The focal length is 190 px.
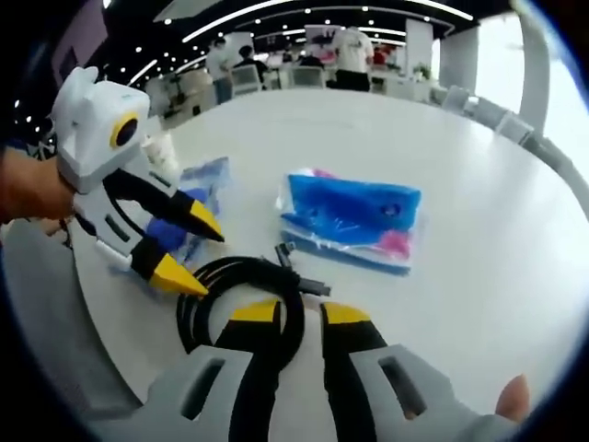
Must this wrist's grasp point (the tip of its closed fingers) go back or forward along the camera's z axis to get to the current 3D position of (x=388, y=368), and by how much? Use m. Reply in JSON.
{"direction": "back", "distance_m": 0.080}

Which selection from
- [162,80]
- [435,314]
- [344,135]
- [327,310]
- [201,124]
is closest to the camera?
[327,310]

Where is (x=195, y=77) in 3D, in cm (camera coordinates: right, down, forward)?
(-247.0, -335.1, 332.1)

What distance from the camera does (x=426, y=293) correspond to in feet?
0.439

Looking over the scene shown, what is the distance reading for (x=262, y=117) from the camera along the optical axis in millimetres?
528

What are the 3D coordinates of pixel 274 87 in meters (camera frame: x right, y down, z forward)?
(-0.438, -2.414, 3.031)

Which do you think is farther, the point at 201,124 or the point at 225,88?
the point at 225,88

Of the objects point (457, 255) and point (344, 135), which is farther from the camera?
point (344, 135)

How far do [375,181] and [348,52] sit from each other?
253.9 cm

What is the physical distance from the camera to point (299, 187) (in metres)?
0.200

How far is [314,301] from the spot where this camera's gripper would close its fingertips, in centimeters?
2.1

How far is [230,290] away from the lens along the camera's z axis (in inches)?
6.16

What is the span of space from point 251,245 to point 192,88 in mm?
5262

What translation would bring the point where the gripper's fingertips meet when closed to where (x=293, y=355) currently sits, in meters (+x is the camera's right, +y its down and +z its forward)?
(-0.015, 0.041, -0.016)

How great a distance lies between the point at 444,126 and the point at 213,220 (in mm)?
696

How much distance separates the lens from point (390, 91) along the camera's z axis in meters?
2.163

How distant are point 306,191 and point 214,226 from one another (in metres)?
0.098

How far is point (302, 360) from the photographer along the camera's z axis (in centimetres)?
11.1

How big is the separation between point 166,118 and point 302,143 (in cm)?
542.3

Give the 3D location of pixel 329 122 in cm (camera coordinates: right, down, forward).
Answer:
(7.5, -23.2, 43.7)

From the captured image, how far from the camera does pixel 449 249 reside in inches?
6.31

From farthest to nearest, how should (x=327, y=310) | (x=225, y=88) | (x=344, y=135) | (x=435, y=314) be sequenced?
1. (x=225, y=88)
2. (x=344, y=135)
3. (x=435, y=314)
4. (x=327, y=310)

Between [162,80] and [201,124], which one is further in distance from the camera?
[162,80]

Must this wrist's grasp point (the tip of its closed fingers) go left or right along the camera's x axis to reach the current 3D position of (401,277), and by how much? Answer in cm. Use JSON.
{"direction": "right", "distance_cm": 8.0}

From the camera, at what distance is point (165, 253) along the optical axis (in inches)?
4.84

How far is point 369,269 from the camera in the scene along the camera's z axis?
160 millimetres

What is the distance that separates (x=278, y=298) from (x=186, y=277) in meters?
0.076
